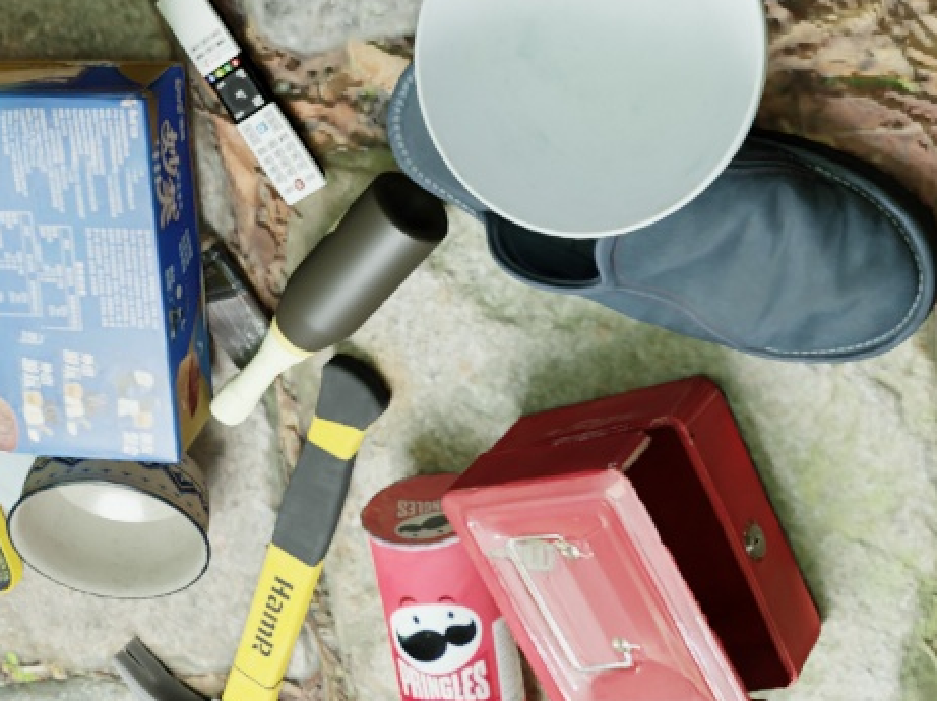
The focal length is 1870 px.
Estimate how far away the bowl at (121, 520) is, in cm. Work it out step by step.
Opposite edges: (7, 525), (208, 525)
Actual size ≈ 11.4 cm
Apparent size = 208 - 7 = 201 px
Distance from the camera = focal length * actual size / apparent size = 1870 * 11.4 / 201 = 106.1 cm
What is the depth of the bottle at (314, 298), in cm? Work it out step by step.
Opposite edges: (424, 189), (220, 422)
Actual size ≈ 16.1 cm
Apparent size = sqrt((424 - 220)^2 + (422 - 189)^2) = 310 px
Distance from the camera = focal length * actual size / apparent size = 1870 * 16.1 / 310 = 97.1 cm
